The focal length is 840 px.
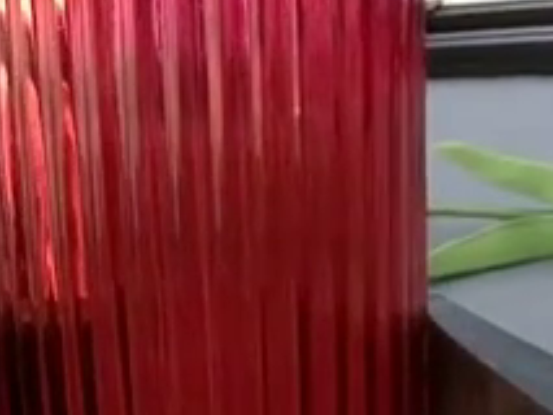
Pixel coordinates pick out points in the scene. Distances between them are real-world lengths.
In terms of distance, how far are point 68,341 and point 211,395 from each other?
15mm

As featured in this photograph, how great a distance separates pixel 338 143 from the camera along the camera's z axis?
0.082 m

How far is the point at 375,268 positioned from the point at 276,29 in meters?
0.026

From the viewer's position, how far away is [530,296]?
0.307 m

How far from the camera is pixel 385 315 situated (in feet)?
0.289

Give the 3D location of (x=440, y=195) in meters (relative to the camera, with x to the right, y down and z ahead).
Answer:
(0.068, -0.005, 0.379)

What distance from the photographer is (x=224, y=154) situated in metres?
0.078

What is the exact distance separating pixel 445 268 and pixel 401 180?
0.802 ft

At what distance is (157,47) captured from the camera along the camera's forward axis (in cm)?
7.5

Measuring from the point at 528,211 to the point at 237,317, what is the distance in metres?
0.284

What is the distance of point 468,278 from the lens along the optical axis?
32.3 cm

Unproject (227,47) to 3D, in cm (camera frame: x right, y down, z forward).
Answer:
(-0.5, -1.4, 7.6)

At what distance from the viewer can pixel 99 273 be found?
79 mm

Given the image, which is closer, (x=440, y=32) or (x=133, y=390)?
(x=133, y=390)

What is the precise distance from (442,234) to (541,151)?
0.077m

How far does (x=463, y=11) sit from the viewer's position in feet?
1.747

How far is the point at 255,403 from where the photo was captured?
8.3 centimetres

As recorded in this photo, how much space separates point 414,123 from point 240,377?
0.103 feet

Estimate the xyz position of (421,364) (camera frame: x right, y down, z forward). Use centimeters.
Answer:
(1.6, 1.8, 9.8)
